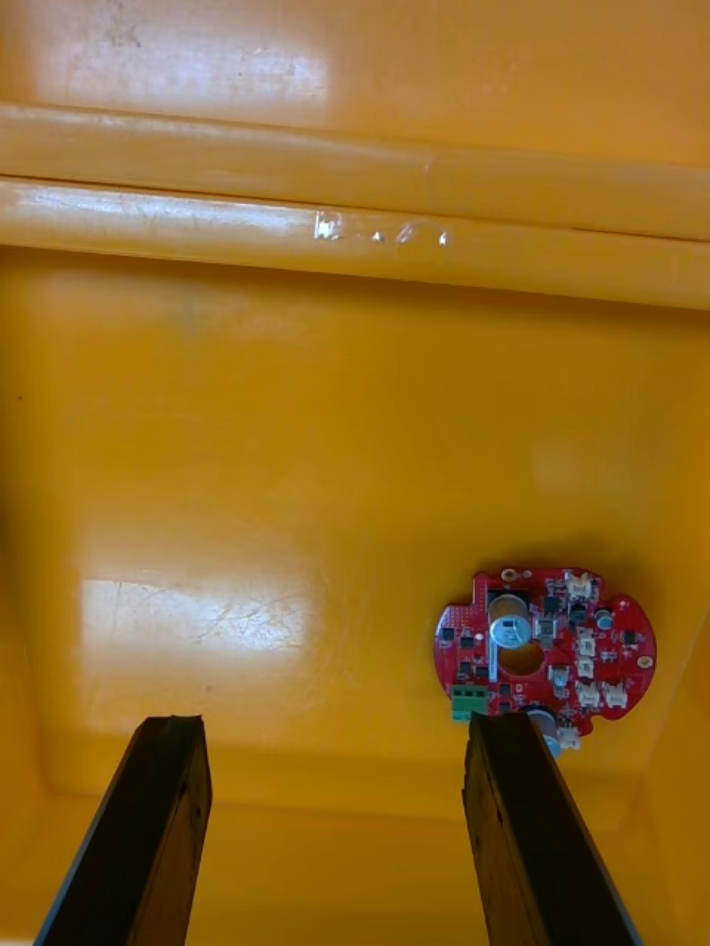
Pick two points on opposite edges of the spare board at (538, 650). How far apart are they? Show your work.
Actual size ≈ 9.5 cm
Edges: (438, 625), (651, 678)
Size in pixels = sqrt((651 - 438)^2 + (678 - 625)^2) = 219 px
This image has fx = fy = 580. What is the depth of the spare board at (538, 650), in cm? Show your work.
Distance = focal length * actual size / size in pixels = 580 * 9.5 / 219 = 25.2 cm
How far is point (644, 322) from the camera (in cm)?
20.5
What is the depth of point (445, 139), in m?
0.186
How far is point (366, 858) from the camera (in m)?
0.282
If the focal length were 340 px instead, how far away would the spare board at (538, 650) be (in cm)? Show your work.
Distance = focal length * actual size / size in pixels = 340 * 9.5 / 219 = 14.7 cm
